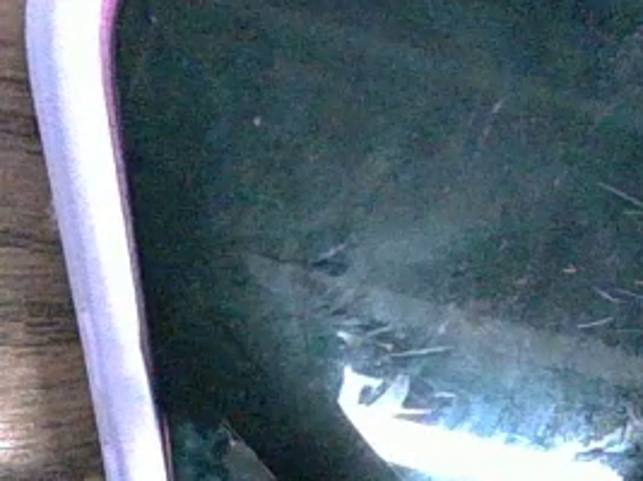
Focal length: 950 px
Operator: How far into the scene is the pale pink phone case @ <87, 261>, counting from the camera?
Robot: 75 millimeters
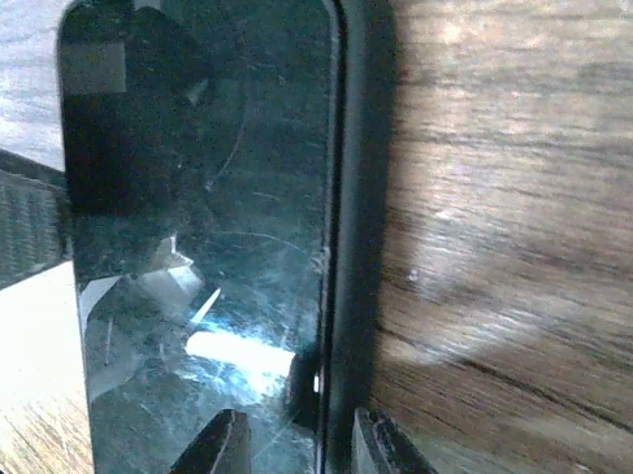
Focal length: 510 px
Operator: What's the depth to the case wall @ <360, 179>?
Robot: 83 millimeters
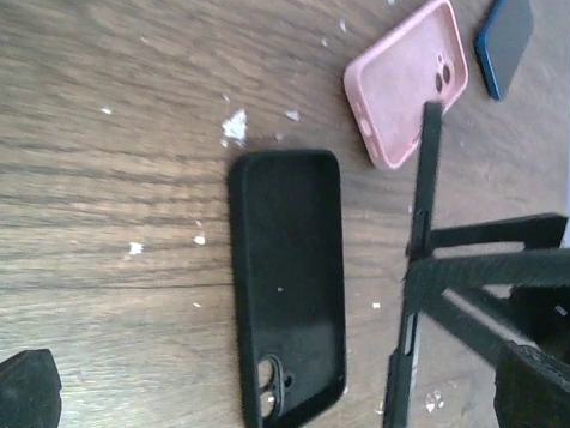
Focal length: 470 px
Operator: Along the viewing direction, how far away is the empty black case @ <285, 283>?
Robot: 255 millimeters
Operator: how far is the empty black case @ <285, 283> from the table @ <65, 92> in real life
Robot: 144 millimeters
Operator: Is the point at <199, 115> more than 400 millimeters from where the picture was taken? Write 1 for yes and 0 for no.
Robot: 0
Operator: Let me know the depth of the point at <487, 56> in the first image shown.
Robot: 89 millimeters
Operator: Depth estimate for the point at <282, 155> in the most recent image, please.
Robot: 246 millimeters
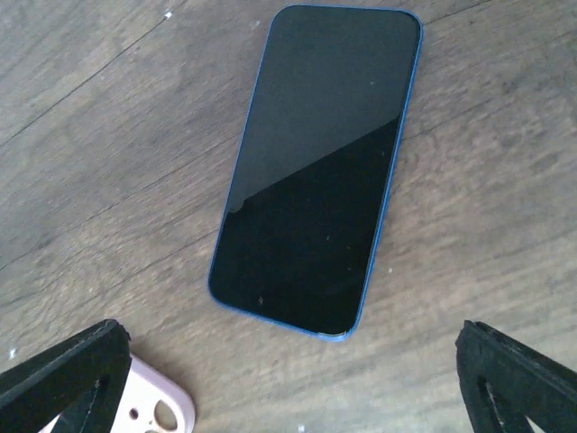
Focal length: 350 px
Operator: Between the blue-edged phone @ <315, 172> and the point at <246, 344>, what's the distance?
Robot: 87 millimeters
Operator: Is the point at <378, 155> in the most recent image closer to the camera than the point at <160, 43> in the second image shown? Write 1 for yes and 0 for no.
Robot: 0
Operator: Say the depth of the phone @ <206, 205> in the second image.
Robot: 99 millimeters
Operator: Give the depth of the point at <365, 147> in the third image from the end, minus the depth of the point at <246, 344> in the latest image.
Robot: -85 millimeters
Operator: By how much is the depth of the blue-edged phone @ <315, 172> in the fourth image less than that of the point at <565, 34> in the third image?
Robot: 486 millimeters
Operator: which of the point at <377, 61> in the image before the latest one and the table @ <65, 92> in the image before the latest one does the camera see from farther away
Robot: the point at <377, 61> in the image before the latest one
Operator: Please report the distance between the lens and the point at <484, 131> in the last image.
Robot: 148 millimeters
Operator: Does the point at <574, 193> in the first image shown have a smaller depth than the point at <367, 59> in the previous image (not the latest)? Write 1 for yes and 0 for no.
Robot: 1
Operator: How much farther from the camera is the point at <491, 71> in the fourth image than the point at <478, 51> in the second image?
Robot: 70 millimeters
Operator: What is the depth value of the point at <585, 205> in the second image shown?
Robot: 73 millimeters
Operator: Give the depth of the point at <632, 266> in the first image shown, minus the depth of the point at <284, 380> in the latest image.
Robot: -59 millimeters
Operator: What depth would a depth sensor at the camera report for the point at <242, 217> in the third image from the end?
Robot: 94 millimeters
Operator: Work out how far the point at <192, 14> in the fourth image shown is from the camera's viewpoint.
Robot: 193 millimeters
